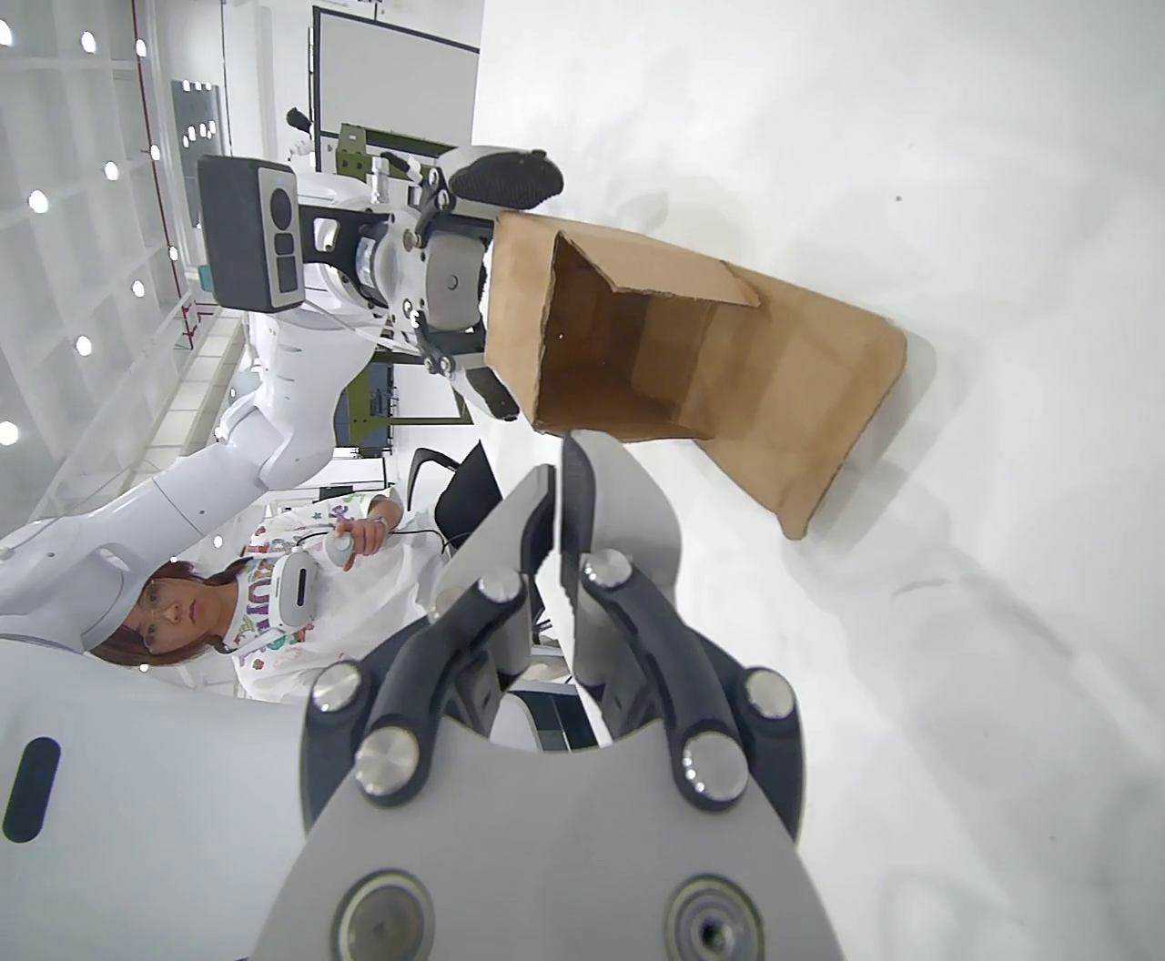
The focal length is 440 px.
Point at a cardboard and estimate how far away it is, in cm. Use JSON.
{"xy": [624, 335], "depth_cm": 24.2}
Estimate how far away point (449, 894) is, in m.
0.045
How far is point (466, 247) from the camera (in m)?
0.249
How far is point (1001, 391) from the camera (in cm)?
10.2
